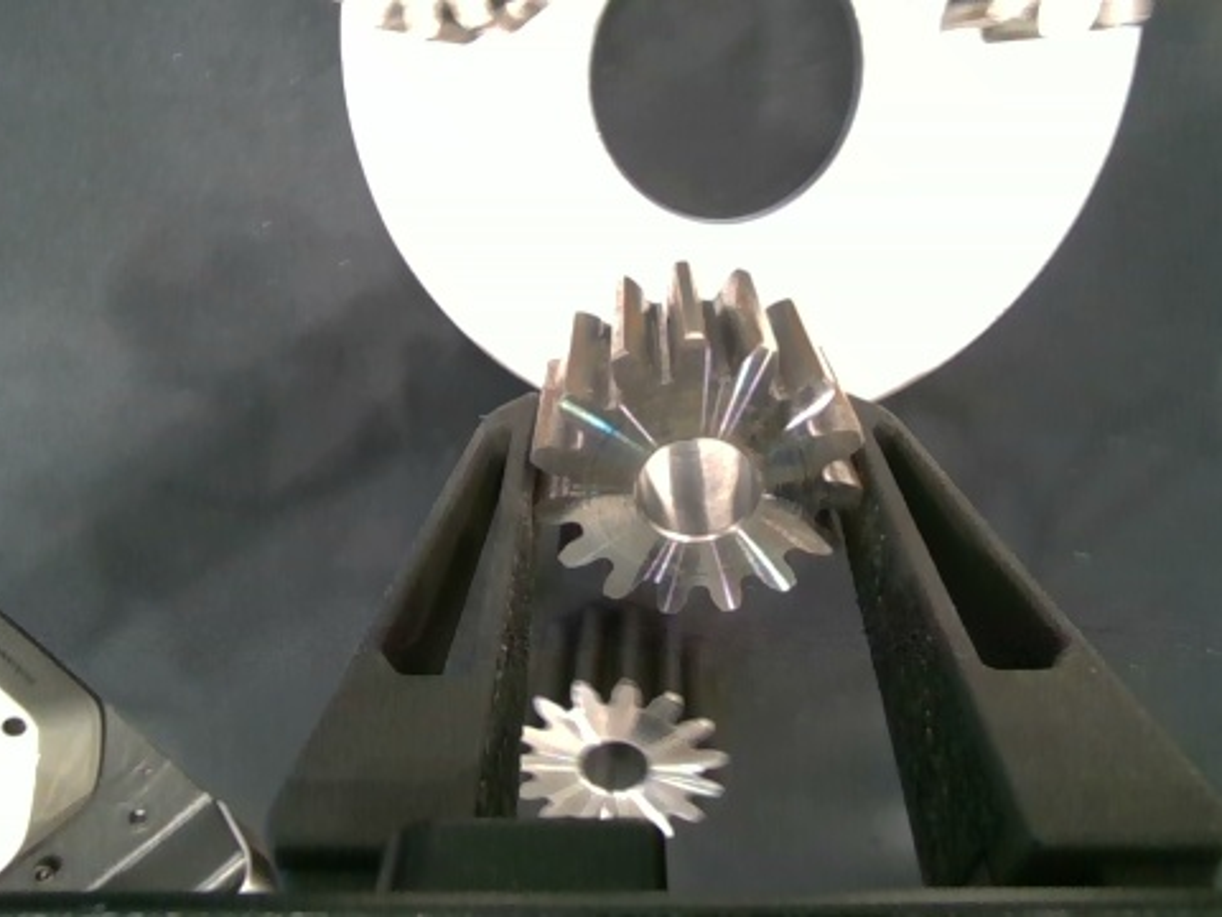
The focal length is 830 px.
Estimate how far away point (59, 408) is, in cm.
19.0
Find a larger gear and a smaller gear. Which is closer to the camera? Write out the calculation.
Larger gear: pixel (701, 429), depth ≈ 10.1 cm
Smaller gear: pixel (614, 762), depth ≈ 18.7 cm
Compare the depths: 10.1 < 18.7
Closer: larger gear
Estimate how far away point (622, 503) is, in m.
0.10
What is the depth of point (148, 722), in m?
0.23
